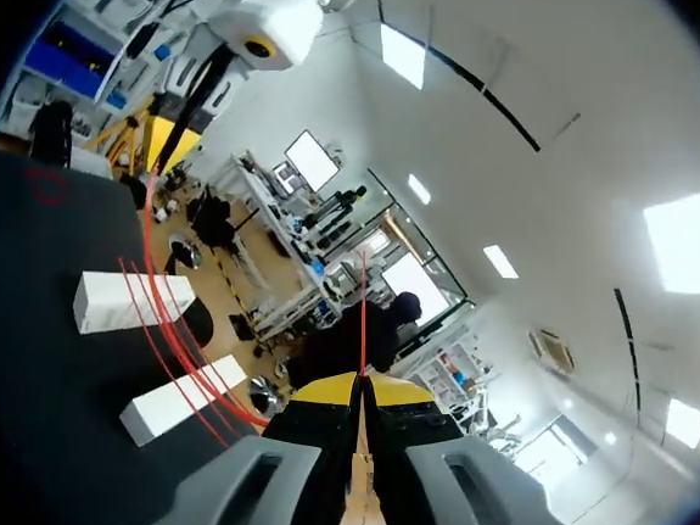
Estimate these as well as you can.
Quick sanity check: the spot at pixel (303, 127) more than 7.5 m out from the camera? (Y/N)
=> N.
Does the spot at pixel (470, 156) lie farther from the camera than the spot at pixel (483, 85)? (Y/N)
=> Y.
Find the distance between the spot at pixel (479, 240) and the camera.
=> 3.63 m.
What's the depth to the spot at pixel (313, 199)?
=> 5.23 m.
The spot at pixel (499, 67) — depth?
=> 1.09 m.
